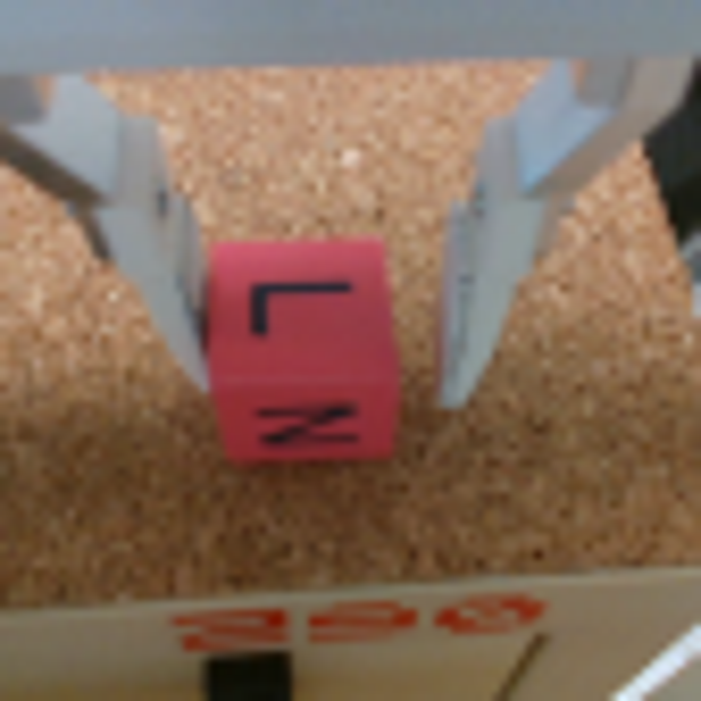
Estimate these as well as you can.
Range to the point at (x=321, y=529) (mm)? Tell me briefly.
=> The depth of the point at (x=321, y=529) is 175 mm.
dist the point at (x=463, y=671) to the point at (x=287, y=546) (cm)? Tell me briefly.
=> From the point at (x=463, y=671) to the point at (x=287, y=546) it is 8.6 cm.
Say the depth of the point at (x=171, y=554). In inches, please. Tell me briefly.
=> The depth of the point at (x=171, y=554) is 6.8 in.
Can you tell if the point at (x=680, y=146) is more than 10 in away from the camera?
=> yes
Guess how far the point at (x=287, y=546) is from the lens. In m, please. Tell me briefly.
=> From the viewpoint of this photo, the point at (x=287, y=546) is 0.173 m away.
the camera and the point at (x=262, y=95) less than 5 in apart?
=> no
